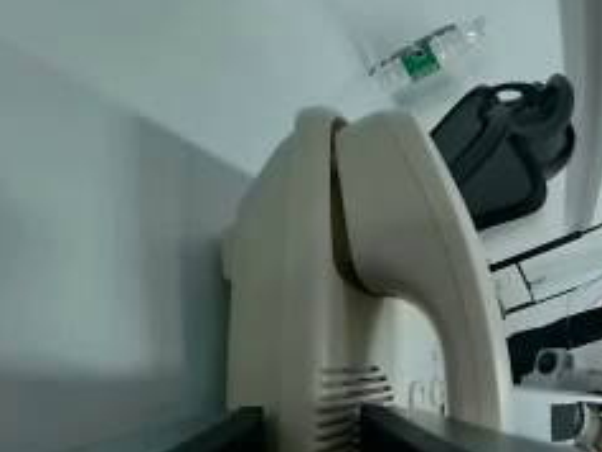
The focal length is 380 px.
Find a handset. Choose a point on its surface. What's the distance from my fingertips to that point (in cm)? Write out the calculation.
Where the fingertips would meet: at (331, 409), depth ≈ 11.0 cm
Handset: at (412, 237), depth ≈ 10.4 cm
Ahead = object depth − fingertip depth = 10.4 − 11.0 = -0.6 cm
Right of the fingertips ≈ 2.2 cm
Down from the fingertips ≈ -5.2 cm
Distance = √(ahead² + right² + down²) = √((-0.6)² + 2.2² + (-5.2)²) = 5.7 cm
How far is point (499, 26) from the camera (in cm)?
101.7
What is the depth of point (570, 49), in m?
1.117
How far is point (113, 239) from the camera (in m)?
0.126
